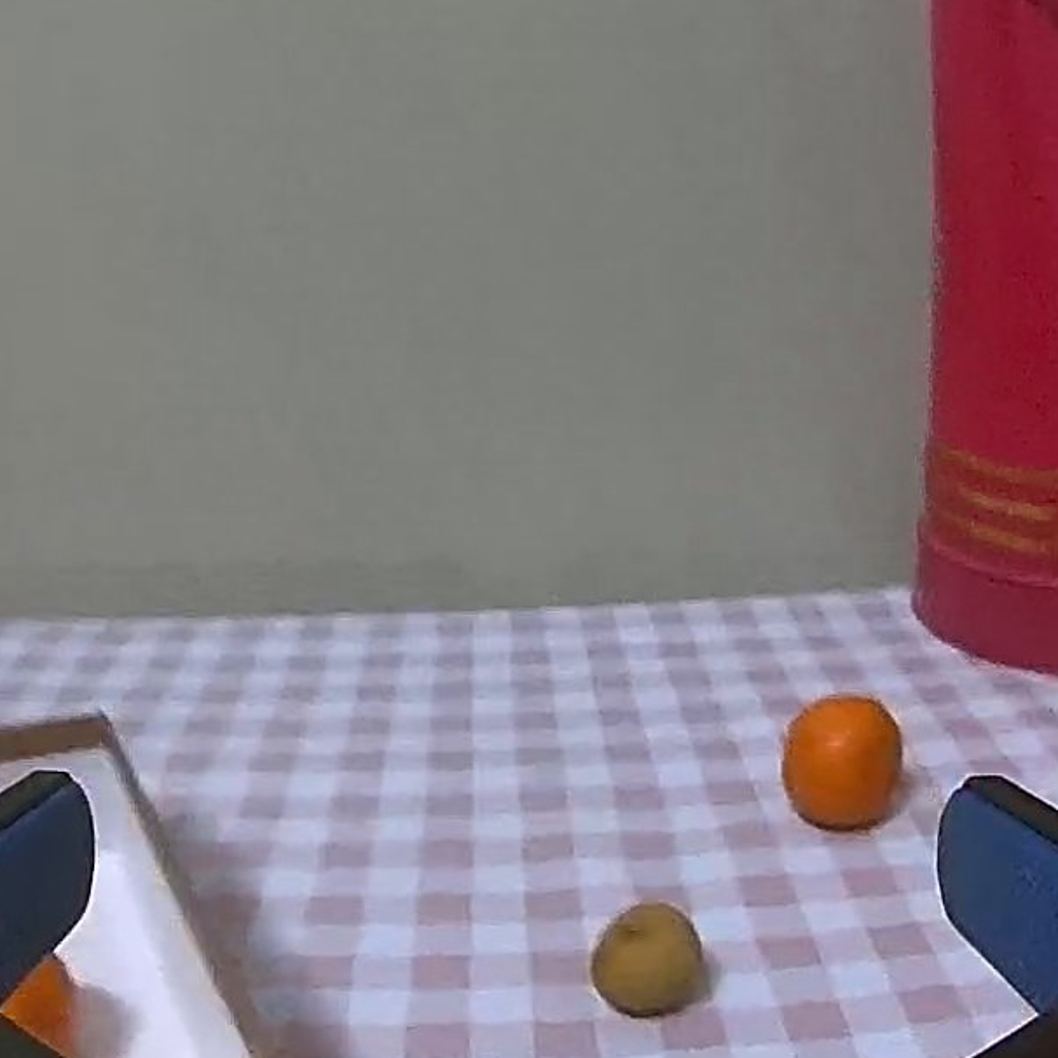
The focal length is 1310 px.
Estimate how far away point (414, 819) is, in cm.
38.6
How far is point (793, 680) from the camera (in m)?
0.48
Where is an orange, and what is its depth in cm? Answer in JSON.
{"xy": [844, 758], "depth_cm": 35.8}
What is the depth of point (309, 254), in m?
0.56
